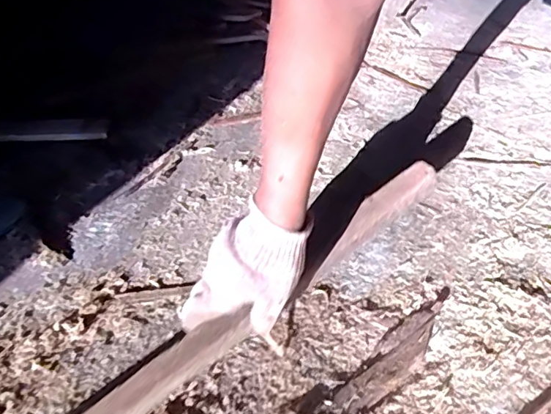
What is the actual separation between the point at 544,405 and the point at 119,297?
50.3 cm

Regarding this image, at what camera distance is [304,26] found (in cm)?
34.1

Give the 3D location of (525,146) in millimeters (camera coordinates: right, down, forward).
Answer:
(432, -105, 815)

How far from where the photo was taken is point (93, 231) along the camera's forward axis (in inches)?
31.42

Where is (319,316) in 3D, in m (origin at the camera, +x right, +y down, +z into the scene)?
(0.056, 0.129, 0.601)

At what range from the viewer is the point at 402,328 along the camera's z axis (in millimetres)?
557

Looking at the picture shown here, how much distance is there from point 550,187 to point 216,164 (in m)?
0.558

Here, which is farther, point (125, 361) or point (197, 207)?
point (197, 207)

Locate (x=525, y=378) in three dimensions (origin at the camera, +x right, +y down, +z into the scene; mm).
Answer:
(257, 175, 492)

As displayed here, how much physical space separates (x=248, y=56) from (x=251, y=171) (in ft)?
1.589

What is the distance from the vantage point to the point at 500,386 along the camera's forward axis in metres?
0.490

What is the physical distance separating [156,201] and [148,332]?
0.896ft

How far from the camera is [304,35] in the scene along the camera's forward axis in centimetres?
34.5

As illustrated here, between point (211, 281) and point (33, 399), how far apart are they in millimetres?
235

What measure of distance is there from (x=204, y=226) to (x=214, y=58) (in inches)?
24.62

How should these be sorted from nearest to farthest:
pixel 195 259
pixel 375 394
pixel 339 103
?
pixel 339 103 < pixel 375 394 < pixel 195 259

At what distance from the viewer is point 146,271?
2.325ft

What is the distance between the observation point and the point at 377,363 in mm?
530

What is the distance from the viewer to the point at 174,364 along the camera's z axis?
505mm

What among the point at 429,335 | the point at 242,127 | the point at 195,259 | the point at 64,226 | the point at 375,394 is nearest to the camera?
the point at 375,394

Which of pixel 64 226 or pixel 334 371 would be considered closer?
pixel 334 371

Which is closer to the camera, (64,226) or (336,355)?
(336,355)

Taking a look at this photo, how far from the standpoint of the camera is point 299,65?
361 mm
